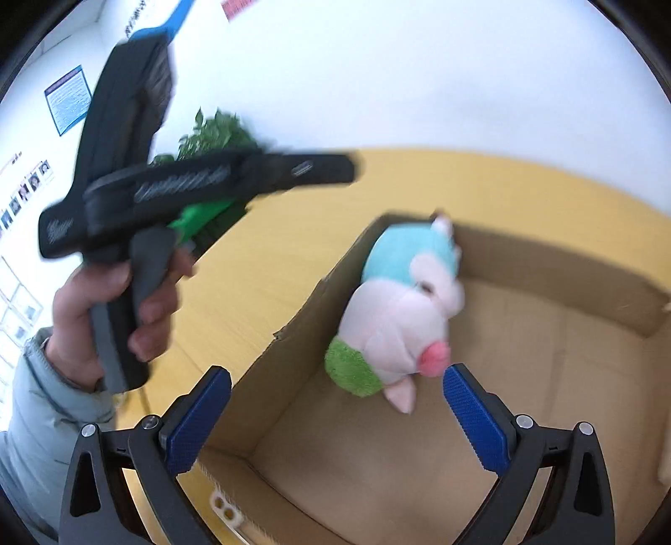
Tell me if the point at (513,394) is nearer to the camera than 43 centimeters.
yes

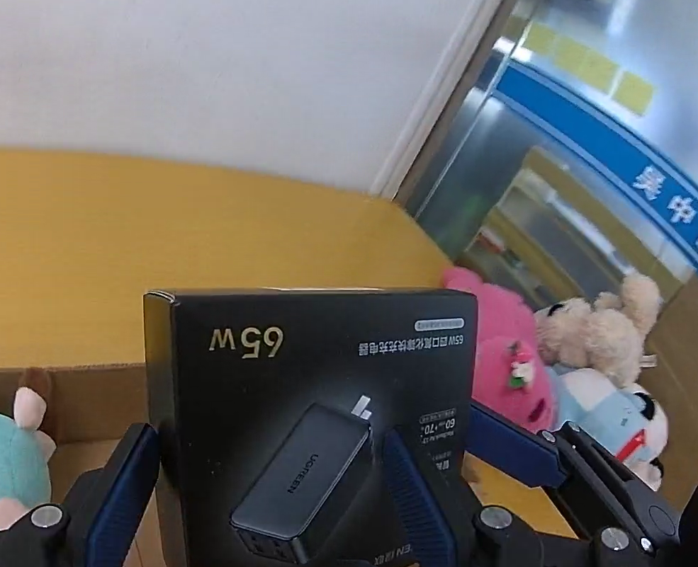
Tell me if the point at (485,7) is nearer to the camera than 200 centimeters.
yes

